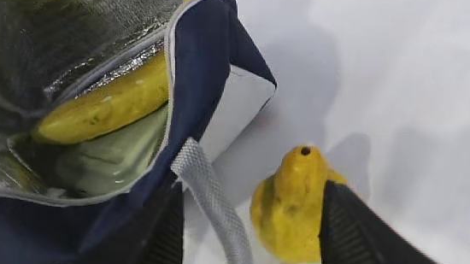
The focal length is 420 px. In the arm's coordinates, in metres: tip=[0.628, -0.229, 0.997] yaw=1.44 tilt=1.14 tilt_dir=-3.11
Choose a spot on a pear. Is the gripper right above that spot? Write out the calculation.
Pear: pixel (293, 207)
Spot straight below the gripper: below the picture
Offset right in the picture ≈ -0.013 m
Offset up in the picture ≈ 0.072 m
Picture right, in the arm's axes = (cos(yaw), sin(yaw)) = (cos(1.44), sin(1.44)) = (0.130, 0.991)
Picture up, in the arm's axes = (-sin(yaw), cos(yaw)) = (-0.991, 0.130)
Move = offset right × picture right + offset up × picture up = -0.013 × (0.130, 0.991) + 0.072 × (-0.991, 0.130) = (-0.073, -0.004) m
Goal = tip + move = (0.628, -0.229) + (-0.073, -0.004) = (0.555, -0.233) m
Length of the move = √((-0.073)² + (-0.004)²) = 0.073 m
Lined up (within 0.02 m)? 0.073 ≥ 0.02, so no
